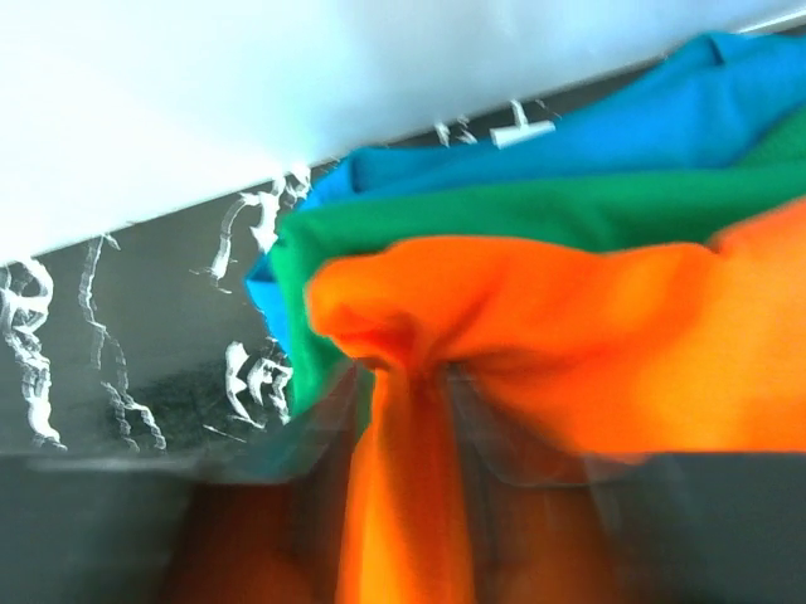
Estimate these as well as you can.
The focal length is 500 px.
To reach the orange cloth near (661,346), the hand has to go right.
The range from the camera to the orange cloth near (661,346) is 13.3 cm.
